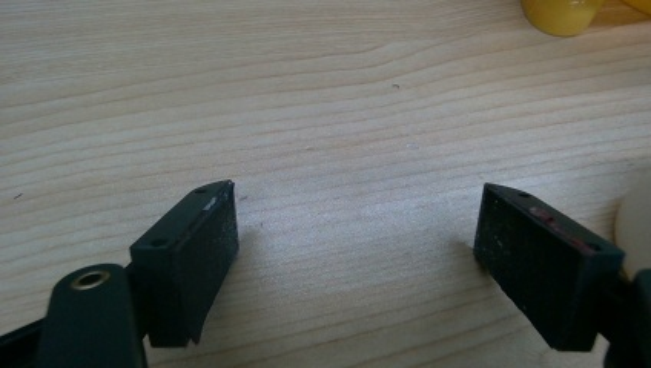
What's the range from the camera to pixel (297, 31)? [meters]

Estimated at 0.15 m.

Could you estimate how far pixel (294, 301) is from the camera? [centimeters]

Maybe 10 cm.

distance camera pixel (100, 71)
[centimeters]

I'd say 14 cm.

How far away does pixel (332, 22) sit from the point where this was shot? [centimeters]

Estimated at 16 cm.

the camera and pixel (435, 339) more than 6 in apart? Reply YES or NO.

NO

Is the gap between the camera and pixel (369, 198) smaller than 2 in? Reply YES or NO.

NO

